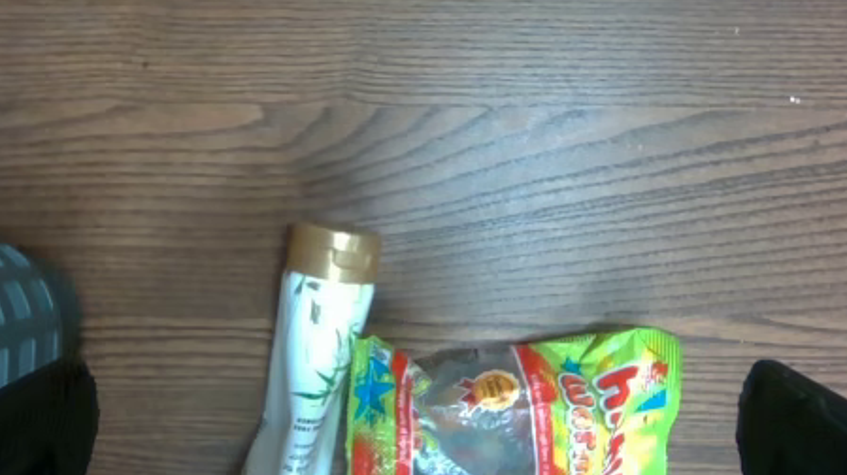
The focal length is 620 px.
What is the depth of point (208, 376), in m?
0.345
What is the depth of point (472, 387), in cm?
30.9
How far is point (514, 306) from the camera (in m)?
0.350
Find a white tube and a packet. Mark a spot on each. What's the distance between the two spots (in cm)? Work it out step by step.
White tube: at (334, 253), depth ~ 30.2 cm
Packet: at (502, 428), depth ~ 30.6 cm
Offset across the image ~ 12.2 cm
Depth offset = 30.6 - 30.2 = 0.4 cm
Distance = sqrt(offset across the image**2 + depth offset**2) = sqrt(12.2**2 + 0.4**2) = 12.2 cm
